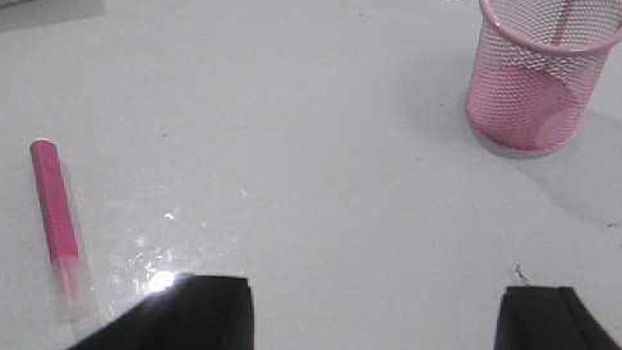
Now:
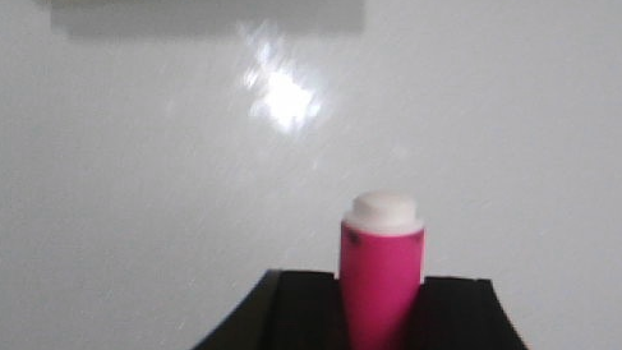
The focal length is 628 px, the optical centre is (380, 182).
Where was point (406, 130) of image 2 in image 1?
[135, 57]
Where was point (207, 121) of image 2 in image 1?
[2, 76]
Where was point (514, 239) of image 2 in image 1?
[207, 94]
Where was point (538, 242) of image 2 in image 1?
[222, 93]
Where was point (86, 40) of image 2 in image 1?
out of view
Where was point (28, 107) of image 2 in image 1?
out of view
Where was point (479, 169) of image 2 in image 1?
[183, 67]
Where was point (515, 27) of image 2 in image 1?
[198, 0]
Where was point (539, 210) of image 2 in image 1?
[221, 78]
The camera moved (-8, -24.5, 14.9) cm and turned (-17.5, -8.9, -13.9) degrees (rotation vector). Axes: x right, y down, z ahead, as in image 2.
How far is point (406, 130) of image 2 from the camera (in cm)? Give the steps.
Same point in image 1: (135, 57)
Lens distortion: small
Without the rotation = (135, 57) rotated by (17.5, 8.9, 13.9) degrees = (282, -201)
Parallax in y = -201 - 130 = -331 px
Pixels from centre = -201 - 182 = -383 px
Depth = (focal length · move down - pixels from centre · move ahead) / parallax = (628 · (-24.5) - (-383) · 14.9) / (-331) = (-15386 - (-5706.7)) / (-331) = -9679.3 / (-331) = 29.2 cm
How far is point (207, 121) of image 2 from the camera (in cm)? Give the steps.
Same point in image 1: (2, 76)
Lens distortion: small
Without the rotation = (2, 76) rotated by (17.5, 8.9, 13.9) degrees = (148, -205)
Parallax in y = -205 - 121 = -326 px
Pixels from centre = -205 - 182 = -387 px
Depth = (focal length · move down - pixels from centre · move ahead) / parallax = (628 · (-24.5) - (-387) · 14.9) / (-326) = (-15386 - (-5766.3)) / (-326) = -9619.7 / (-326) = 29.5 cm
